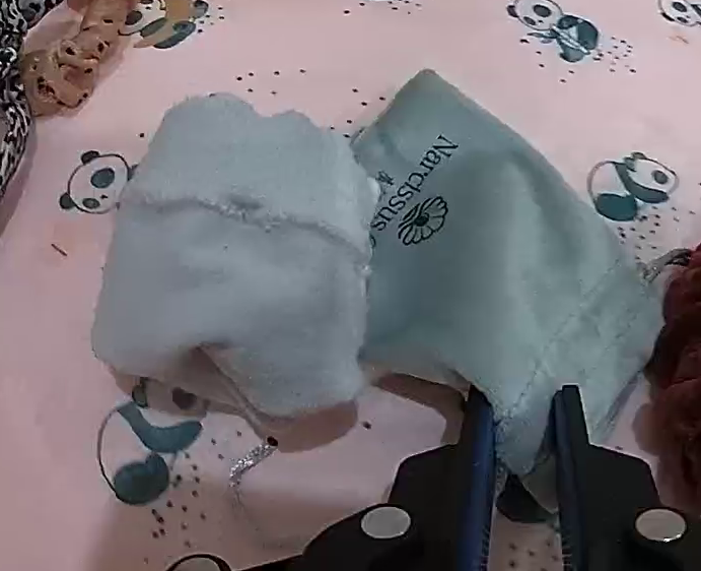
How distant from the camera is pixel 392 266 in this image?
141mm

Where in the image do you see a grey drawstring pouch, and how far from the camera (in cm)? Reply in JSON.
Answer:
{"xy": [492, 242], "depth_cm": 14.0}

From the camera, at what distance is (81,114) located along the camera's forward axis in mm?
170

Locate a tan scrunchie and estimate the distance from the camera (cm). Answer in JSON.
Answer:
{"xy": [65, 72], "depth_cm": 16.5}

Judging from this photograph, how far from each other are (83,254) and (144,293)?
5.5 cm

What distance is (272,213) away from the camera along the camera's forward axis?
0.351 ft

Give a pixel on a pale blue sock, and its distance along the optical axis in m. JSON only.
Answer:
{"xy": [238, 252], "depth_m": 0.106}

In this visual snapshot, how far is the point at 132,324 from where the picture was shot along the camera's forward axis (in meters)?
0.109

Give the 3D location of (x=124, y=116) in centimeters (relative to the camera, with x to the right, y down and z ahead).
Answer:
(-6.9, -4.7, 17.1)

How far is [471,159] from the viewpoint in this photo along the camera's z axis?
0.492 feet

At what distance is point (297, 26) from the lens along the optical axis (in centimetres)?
18.9

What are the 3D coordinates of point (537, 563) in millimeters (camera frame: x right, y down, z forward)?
(37, 61, 122)

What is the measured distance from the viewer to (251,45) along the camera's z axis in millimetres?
184

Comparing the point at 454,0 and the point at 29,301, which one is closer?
the point at 29,301

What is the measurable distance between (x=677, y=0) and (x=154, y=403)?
0.248 m

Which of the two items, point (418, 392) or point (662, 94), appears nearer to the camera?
point (418, 392)

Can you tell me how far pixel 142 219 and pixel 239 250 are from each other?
0.069ft

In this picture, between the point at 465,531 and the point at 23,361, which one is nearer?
the point at 465,531

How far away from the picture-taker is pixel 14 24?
14.4 cm
